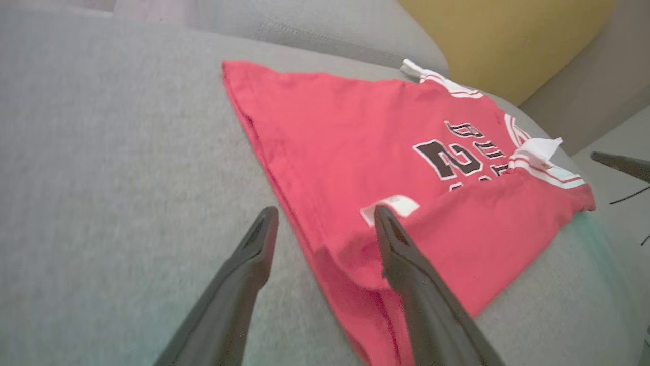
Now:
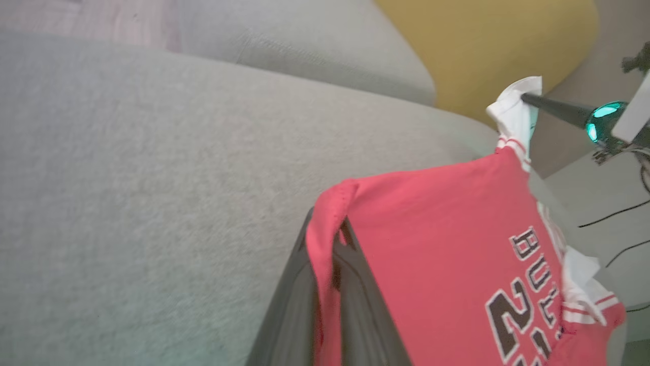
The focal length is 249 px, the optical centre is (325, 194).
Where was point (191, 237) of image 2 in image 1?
[222, 150]
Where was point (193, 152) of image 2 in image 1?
[221, 94]
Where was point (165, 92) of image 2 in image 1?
[197, 53]
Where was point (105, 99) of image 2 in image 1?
[150, 55]
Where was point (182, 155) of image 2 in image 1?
[212, 96]
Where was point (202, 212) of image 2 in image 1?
[231, 134]
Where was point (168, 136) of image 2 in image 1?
[201, 82]
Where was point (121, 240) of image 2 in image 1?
[169, 147]
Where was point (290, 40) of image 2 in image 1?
[302, 23]
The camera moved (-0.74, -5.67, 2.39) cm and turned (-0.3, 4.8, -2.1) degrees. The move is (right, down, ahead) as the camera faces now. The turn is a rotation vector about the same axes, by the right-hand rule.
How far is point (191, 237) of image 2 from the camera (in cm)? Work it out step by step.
In image 1: (222, 150)
Lens distortion: small
Without the rotation = (222, 150) rotated by (0.3, -4.8, 2.1) degrees = (198, 143)
Disparity in y = 143 - 237 = -94 px
Pixels from centre = 143 - 194 = -51 px
Depth = (focal length × move down - pixels from centre × move ahead) / disparity = (249 × (-5.67) - (-51) × 2.39) / (-94) = (-1411.83 - (-121.89)) / (-94) = -1289.94 / (-94) = 13.7 cm
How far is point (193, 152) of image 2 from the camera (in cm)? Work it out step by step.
In image 1: (221, 94)
Lens distortion: small
Without the rotation = (221, 94) rotated by (0.3, -4.8, 2.1) degrees = (199, 84)
Disparity in y = 84 - 152 = -68 px
Pixels from centre = 84 - 194 = -110 px
Depth = (focal length × move down - pixels from centre × move ahead) / disparity = (249 × (-5.67) - (-110) × 2.39) / (-68) = (-1411.83 - (-262.9)) / (-68) = -1148.93 / (-68) = 16.9 cm
